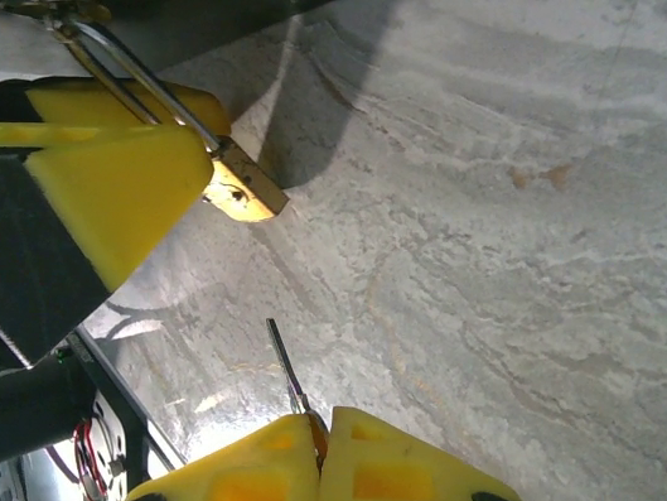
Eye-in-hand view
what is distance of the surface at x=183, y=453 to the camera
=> around 239 millimetres
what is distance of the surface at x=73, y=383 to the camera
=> around 326 millimetres
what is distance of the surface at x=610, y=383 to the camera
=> around 89 millimetres
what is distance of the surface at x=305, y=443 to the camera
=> around 78 millimetres
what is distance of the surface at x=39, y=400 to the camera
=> around 312 millimetres
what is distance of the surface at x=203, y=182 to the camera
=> around 123 millimetres
